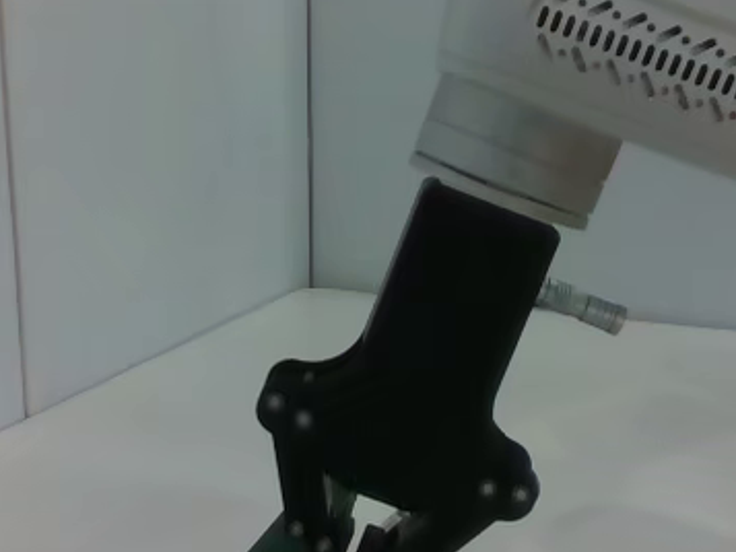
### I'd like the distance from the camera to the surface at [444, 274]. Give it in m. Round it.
Around 0.36 m

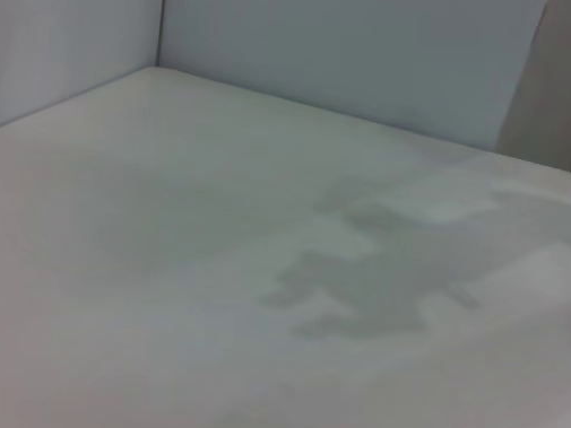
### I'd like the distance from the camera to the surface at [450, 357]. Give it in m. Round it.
Around 0.38 m

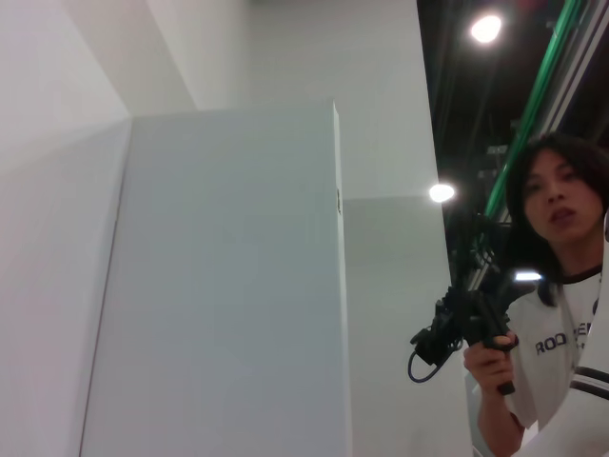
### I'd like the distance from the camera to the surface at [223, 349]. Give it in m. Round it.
Around 0.84 m

